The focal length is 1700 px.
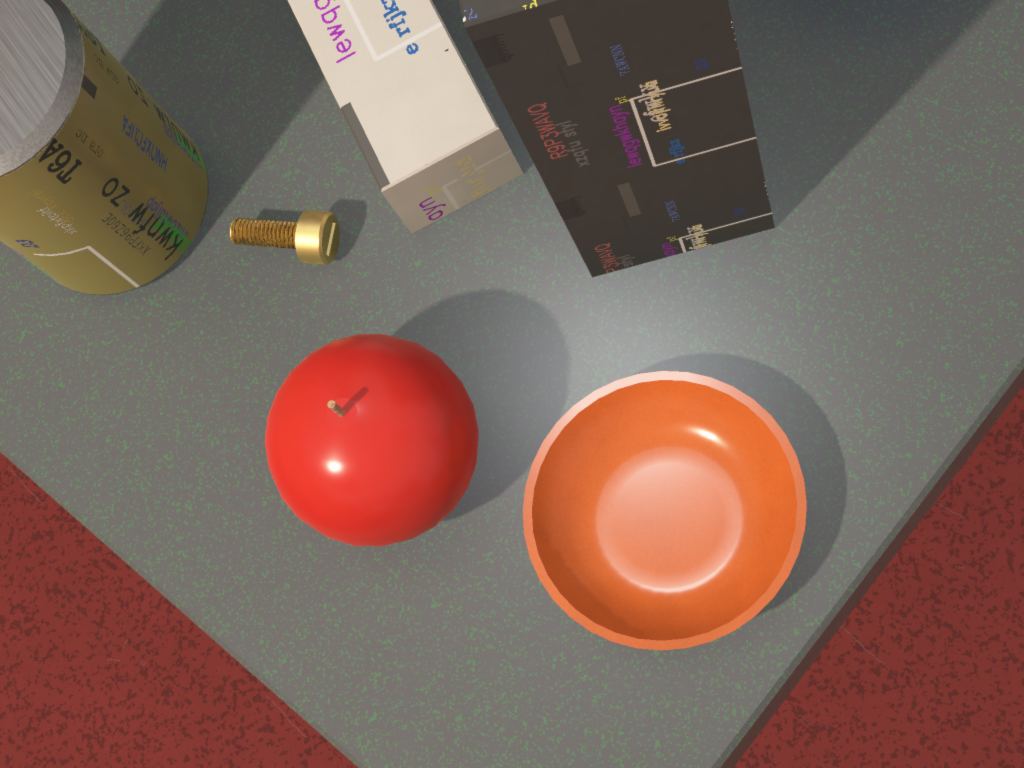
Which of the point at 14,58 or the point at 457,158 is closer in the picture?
the point at 14,58

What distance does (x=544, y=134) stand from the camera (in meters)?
0.484

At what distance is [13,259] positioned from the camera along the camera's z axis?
2.119ft

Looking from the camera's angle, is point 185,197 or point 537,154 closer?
point 537,154

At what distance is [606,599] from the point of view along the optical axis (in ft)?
1.799

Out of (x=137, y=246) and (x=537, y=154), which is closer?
(x=537, y=154)

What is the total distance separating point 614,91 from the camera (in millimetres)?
469

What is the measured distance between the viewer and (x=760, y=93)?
59.7cm

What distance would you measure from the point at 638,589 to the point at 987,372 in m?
0.133

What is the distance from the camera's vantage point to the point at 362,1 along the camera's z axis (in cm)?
59.8

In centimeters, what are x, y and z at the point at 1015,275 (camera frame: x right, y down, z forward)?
(16.5, -3.6, 55.8)

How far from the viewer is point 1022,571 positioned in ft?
3.707

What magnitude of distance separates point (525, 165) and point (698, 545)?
0.504 feet

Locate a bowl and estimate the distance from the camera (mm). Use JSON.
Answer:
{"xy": [664, 510], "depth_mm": 557}

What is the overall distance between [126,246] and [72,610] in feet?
2.421

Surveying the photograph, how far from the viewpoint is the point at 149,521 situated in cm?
60.1

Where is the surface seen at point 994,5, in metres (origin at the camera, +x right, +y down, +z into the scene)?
(0.167, -0.131, 0.587)

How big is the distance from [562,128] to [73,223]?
18.4 centimetres
